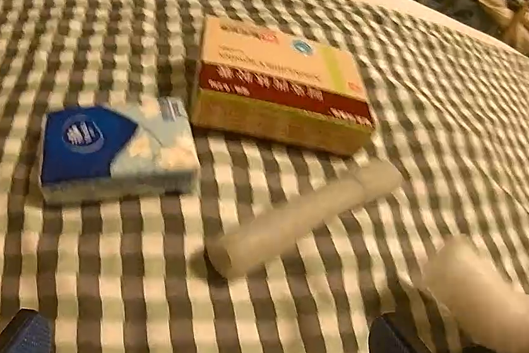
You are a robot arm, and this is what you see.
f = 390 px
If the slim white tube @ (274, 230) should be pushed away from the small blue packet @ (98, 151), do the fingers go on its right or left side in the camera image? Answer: Left.
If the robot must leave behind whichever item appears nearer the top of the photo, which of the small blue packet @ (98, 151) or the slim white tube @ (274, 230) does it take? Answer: The slim white tube.
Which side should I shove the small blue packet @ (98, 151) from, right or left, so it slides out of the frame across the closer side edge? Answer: Right.
